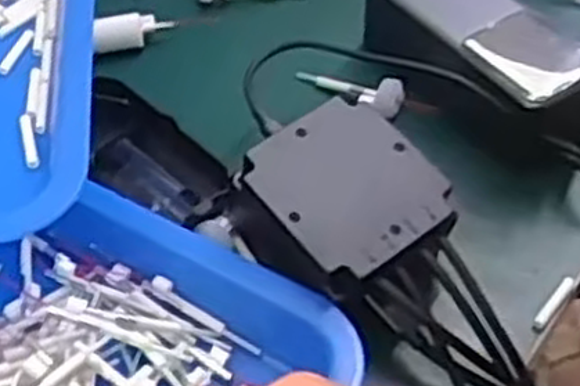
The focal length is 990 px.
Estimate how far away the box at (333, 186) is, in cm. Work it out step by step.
Edge pixels: (253, 253), (421, 152)
Real size ≈ 8.6 cm
Size in the image = √((421 - 253)² + (253 - 152)²) = 196 px
Depth = focal length · real size / size in the image = 990 · 8.6 / 196 = 43.4 cm
